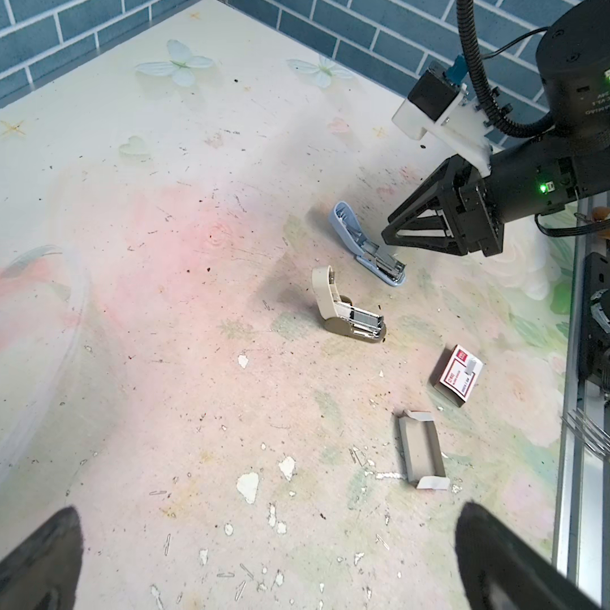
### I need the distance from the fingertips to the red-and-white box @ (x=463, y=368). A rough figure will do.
Around 35 cm, I'd say.

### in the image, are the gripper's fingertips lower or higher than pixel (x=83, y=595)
In the image, the gripper's fingertips appear higher than pixel (x=83, y=595).

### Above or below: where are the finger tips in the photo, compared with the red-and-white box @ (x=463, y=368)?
The finger tips appear below the red-and-white box @ (x=463, y=368) in the photo.

